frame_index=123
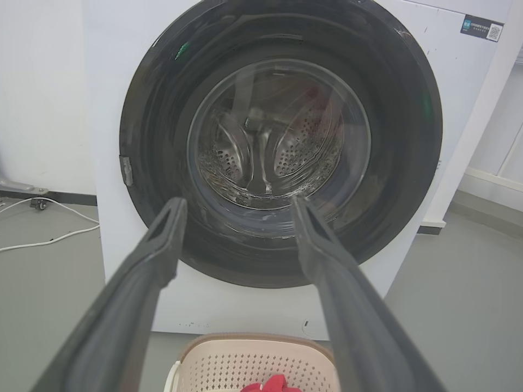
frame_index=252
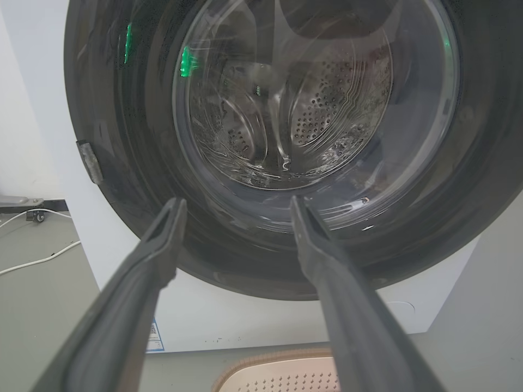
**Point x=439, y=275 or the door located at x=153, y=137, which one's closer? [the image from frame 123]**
the door located at x=153, y=137

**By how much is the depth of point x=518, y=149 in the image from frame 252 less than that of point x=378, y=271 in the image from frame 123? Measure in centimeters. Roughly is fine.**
28 centimetres

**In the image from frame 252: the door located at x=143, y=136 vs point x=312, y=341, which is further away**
point x=312, y=341

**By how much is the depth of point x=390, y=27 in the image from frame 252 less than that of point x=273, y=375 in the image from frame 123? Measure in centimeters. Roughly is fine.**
26 centimetres

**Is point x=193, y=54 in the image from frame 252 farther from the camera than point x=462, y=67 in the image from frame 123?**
no

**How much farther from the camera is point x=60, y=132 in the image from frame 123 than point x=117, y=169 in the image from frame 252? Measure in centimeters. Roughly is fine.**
67 centimetres

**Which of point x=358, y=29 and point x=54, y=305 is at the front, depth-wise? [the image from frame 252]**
point x=358, y=29

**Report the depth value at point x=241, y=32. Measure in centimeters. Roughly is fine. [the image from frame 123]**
33 centimetres

